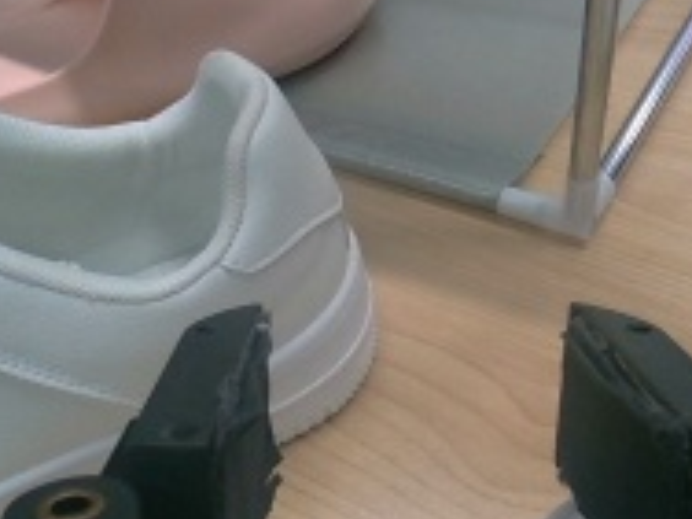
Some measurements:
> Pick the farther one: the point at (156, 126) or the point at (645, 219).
the point at (645, 219)
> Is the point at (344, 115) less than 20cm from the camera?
no
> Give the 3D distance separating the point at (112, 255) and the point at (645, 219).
approx. 18.7cm
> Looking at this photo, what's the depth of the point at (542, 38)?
approx. 37.7cm
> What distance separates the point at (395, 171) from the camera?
approx. 31.9cm
